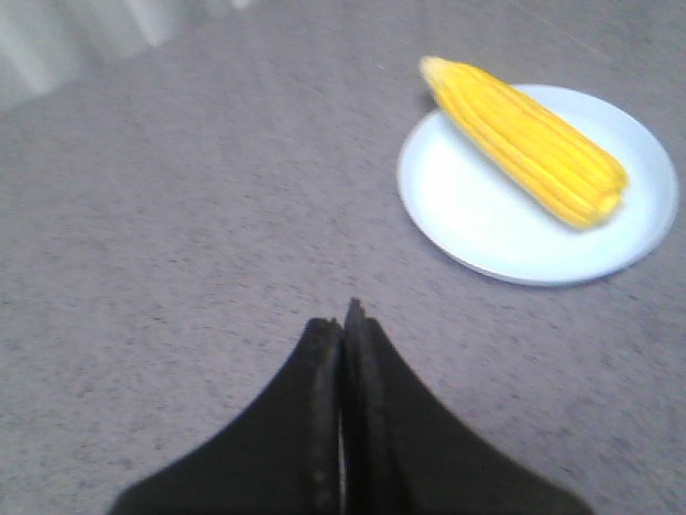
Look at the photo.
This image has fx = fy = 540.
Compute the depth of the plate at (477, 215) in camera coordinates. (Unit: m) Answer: 0.38 metres
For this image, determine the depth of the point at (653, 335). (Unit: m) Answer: 0.32 metres
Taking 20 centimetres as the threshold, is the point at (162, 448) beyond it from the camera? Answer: Yep
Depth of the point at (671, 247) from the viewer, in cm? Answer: 35 centimetres
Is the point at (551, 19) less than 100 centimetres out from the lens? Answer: Yep
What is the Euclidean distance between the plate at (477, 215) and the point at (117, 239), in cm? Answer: 28 centimetres
